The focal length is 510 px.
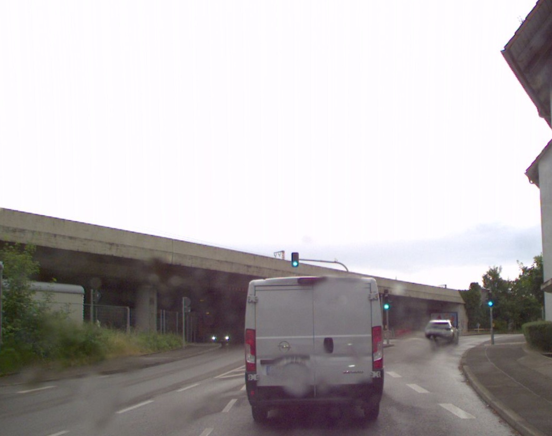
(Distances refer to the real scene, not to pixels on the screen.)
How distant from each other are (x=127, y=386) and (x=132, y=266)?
24.4 metres

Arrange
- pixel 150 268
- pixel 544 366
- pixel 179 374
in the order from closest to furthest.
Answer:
pixel 544 366, pixel 179 374, pixel 150 268

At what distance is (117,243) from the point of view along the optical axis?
33376 mm

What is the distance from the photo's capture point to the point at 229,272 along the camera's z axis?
130 ft

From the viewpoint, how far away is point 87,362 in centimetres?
1969

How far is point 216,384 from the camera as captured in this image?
1296 cm

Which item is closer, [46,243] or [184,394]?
[184,394]

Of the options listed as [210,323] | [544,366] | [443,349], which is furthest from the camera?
[210,323]

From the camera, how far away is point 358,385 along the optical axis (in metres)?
6.97

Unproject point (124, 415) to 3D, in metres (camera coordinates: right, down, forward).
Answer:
(-2.57, 3.34, 8.53)

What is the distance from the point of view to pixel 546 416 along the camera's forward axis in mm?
6680

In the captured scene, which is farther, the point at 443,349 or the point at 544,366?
the point at 443,349

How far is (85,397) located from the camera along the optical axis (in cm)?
1114

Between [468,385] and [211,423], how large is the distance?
264 inches

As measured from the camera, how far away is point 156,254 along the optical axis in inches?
1391

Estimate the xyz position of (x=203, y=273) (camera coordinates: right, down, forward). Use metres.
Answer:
(-5.46, 4.42, 40.17)

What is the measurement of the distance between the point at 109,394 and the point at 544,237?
22.7 m

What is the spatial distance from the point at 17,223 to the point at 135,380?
59.8ft

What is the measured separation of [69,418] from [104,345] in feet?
47.5

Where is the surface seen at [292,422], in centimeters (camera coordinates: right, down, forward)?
(24, 287, 689)

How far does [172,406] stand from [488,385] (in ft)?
21.6

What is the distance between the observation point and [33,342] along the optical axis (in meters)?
18.6

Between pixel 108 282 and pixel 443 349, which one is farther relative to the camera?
pixel 108 282
